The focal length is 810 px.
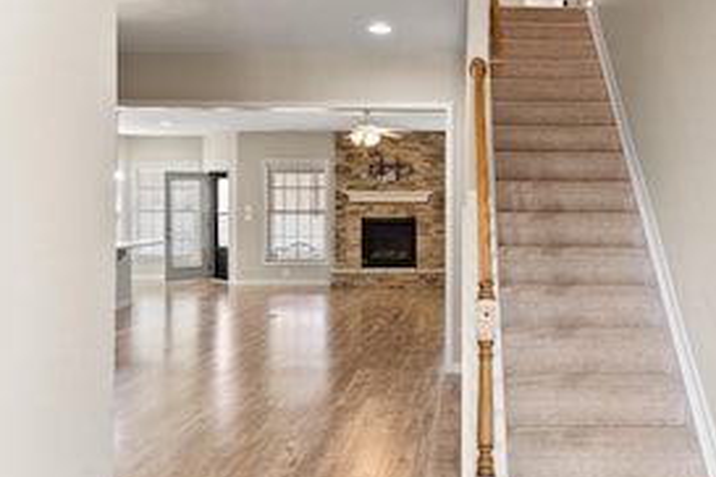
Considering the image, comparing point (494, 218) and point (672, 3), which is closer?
point (672, 3)

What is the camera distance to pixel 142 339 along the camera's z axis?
27.3 feet

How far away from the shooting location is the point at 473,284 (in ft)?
11.0

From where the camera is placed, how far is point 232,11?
547 cm

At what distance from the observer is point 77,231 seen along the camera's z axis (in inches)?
68.9

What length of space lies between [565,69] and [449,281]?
6.37 feet

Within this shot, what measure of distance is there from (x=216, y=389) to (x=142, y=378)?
2.48 feet

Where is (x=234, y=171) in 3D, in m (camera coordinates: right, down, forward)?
(-1.86, -1.07, 13.22)

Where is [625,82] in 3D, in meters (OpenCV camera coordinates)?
(1.73, -1.00, 5.01)

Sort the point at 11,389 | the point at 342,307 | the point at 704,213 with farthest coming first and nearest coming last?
the point at 342,307, the point at 704,213, the point at 11,389

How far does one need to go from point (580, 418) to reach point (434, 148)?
9968mm

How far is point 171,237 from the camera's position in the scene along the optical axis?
45.7 feet

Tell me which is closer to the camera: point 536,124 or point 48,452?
point 48,452

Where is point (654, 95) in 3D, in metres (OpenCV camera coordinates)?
(1.59, -0.76, 4.14)

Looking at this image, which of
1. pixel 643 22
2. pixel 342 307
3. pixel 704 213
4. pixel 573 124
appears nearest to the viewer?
pixel 704 213

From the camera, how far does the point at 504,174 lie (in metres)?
4.81

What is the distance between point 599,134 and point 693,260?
1842 millimetres

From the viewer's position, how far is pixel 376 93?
6.80 metres

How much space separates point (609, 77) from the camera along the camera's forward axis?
18.1 feet

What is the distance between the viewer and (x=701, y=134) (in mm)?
3239

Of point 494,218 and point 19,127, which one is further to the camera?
point 494,218

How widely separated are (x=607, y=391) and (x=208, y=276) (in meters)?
11.4

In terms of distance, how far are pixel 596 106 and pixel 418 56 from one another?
1.90 metres
